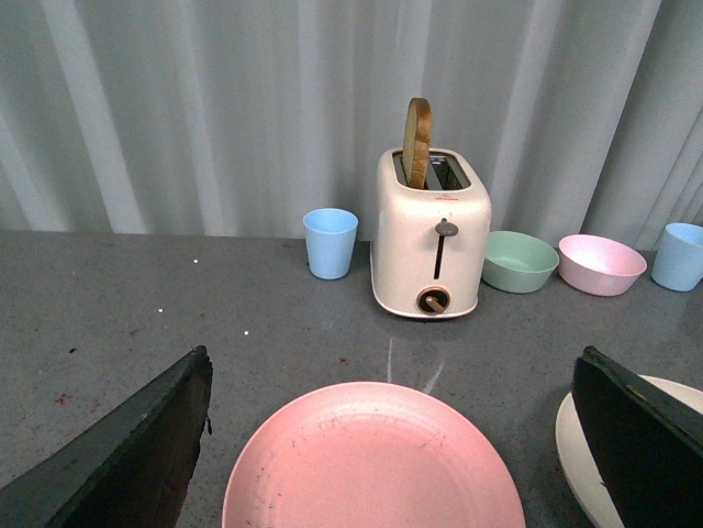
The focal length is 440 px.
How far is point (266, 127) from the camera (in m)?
0.666
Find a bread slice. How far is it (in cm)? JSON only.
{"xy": [419, 123], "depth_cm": 51.2}
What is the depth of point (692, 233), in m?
0.659
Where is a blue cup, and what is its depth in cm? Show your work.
Location: (327, 239)
Opposite edges: (330, 208), (330, 278)
Apparent size = 278 - 208 = 70 px
Physical size ≈ 10.3 cm
Depth = focal length * physical size / apparent size = 440 * 10.3 / 70 = 64.7 cm
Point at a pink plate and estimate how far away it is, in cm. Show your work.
Location: (363, 453)
Opposite edges: (241, 454), (498, 454)
Apparent size = 498 - 241 = 257 px
Physical size ≈ 21.7 cm
Depth = focal length * physical size / apparent size = 440 * 21.7 / 257 = 37.2 cm
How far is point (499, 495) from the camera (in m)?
0.348
